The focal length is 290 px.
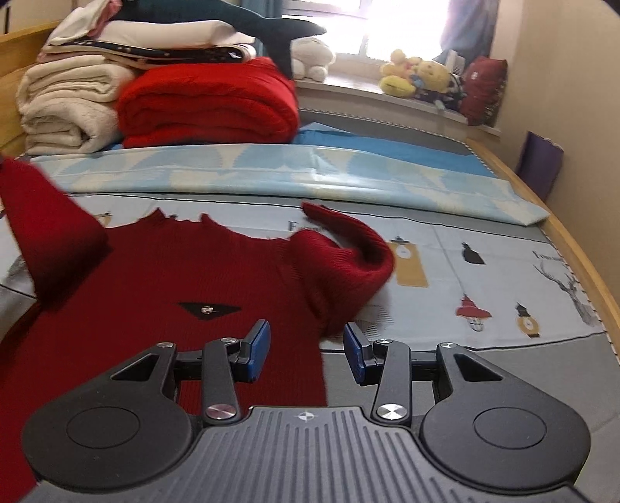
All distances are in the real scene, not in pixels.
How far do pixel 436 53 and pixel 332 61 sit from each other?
30.74 inches

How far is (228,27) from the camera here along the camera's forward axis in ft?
2.179

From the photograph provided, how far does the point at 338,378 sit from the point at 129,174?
68.9 centimetres

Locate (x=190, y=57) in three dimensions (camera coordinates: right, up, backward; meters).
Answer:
(-0.361, 0.623, -0.666)

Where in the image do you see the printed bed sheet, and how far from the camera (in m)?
[484, 248], 0.562 m

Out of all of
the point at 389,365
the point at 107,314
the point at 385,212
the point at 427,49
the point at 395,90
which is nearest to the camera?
the point at 389,365

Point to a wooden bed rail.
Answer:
(581, 255)

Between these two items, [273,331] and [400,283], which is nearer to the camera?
[273,331]

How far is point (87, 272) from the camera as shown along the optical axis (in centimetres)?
37.3

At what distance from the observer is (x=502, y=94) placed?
0.961 meters

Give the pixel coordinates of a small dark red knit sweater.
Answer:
(174, 286)

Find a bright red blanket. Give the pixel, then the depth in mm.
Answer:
[209,105], 678 mm

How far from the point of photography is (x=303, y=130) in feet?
2.885

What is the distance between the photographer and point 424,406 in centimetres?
27.3

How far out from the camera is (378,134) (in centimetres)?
102.4

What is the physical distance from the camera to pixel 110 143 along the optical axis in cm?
75.5

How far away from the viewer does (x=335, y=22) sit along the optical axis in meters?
1.455

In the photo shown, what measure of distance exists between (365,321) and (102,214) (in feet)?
1.874

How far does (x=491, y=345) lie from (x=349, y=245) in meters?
0.282

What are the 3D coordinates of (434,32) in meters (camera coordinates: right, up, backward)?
(0.829, 1.510, -1.320)

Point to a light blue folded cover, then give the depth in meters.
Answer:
(310, 170), 0.698 meters

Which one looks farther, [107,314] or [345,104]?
[345,104]
